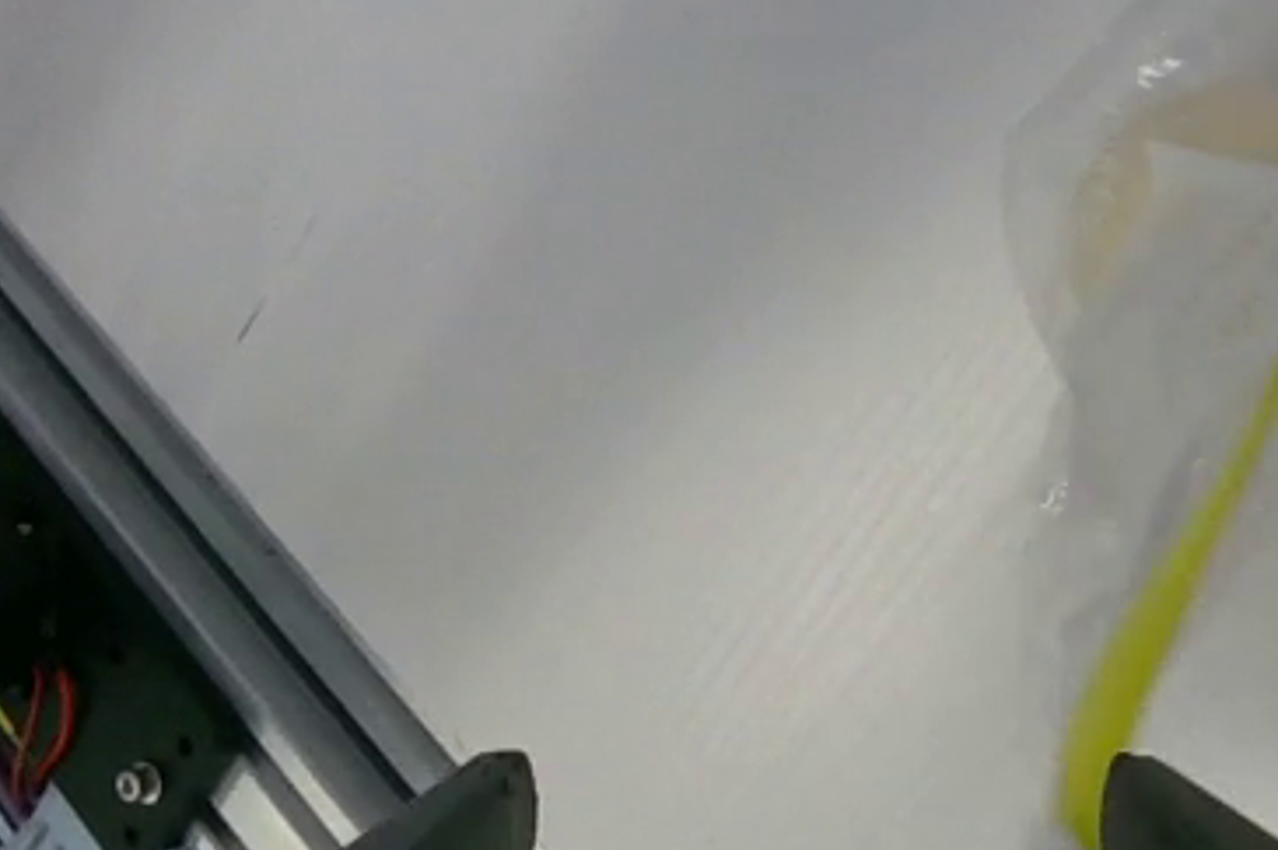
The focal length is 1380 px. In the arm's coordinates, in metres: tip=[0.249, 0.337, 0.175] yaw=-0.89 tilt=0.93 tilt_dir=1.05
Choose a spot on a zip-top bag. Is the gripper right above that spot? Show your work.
Zip-top bag: pixel (1160, 278)
Where the gripper would land: (1151, 683)
Error right in the picture ≈ 0.003 m
Error up in the picture ≈ 0.085 m
Picture right, in the arm's axes = (cos(yaw), sin(yaw)) = (cos(-0.89), sin(-0.89)) = (0.629, -0.777)
Picture up, in the arm's axes = (-sin(yaw), cos(yaw)) = (0.777, 0.629)
Move = error right × picture right + error up × picture up = 0.003 × (0.629, -0.777) + 0.085 × (0.777, 0.629) = (0.068, 0.051) m
Target = tip + move = (0.249, 0.337) + (0.068, 0.051) = (0.317, 0.388) m
Length of the move = √(0.068² + 0.051²) = 0.085 m
Lined up (within 0.02 m)? 0.085 ≥ 0.02, so no
